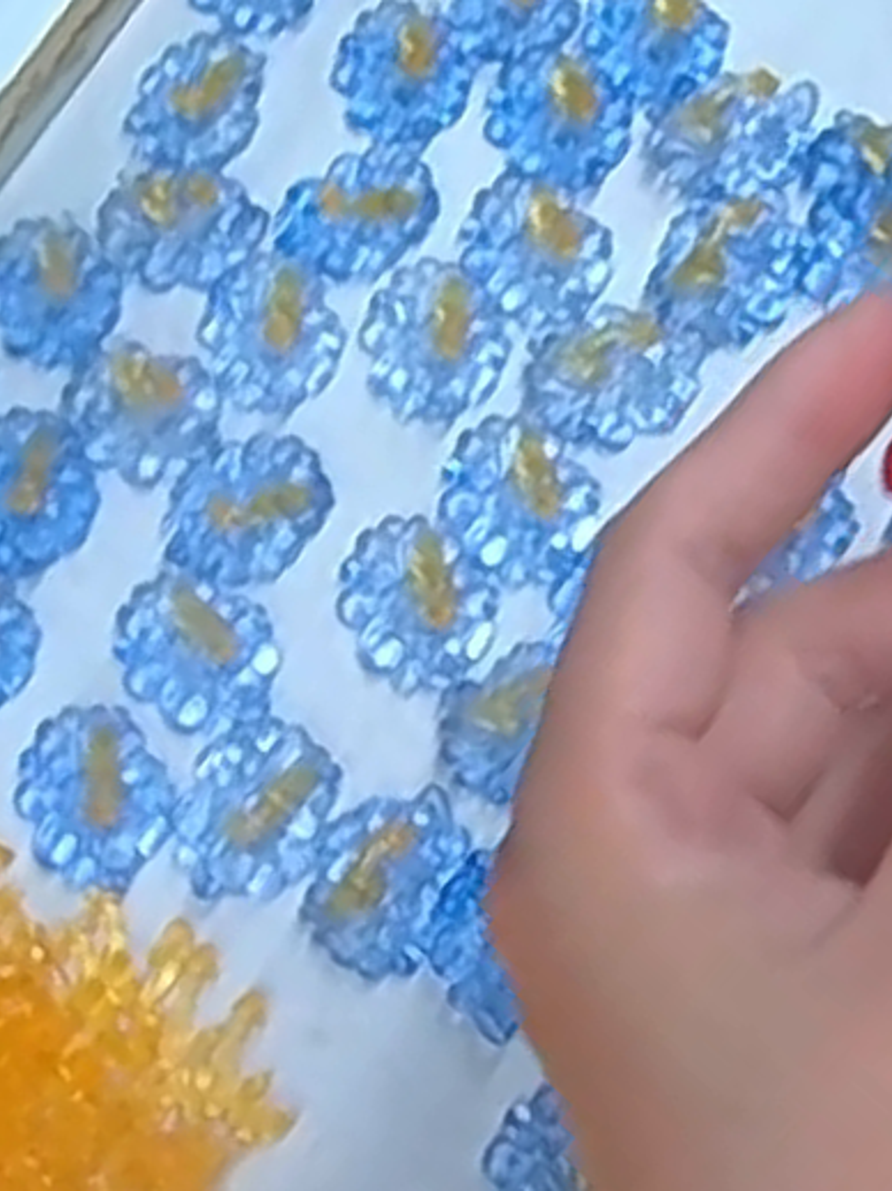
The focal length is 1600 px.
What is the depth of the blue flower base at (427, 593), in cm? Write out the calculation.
Edge pixels: (417, 516), (417, 689)
Physical span ≈ 3.6 cm
Span in the image = 689 - 516 = 173 px
Distance = focal length × physical span / span in the image = 1600 × 3.6 / 173 = 33.3 cm
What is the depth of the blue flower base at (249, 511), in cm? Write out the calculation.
Edge pixels: (168, 510), (329, 510)
Physical span ≈ 3.5 cm
Span in the image = 329 - 168 = 161 px
Distance = focal length × physical span / span in the image = 1600 × 3.5 / 161 = 34.8 cm
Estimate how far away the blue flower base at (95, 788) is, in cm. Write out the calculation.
Edge pixels: (101, 705), (102, 888)
Physical span ≈ 3.7 cm
Span in the image = √((102 - 101)² + (888 - 705)²) = 183 px
Distance = focal length × physical span / span in the image = 1600 × 3.7 / 183 = 32.3 cm
